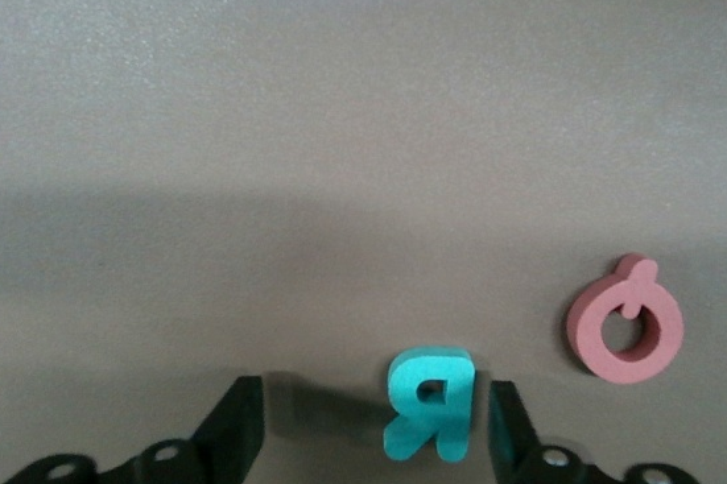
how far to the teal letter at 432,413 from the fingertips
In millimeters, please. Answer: 22
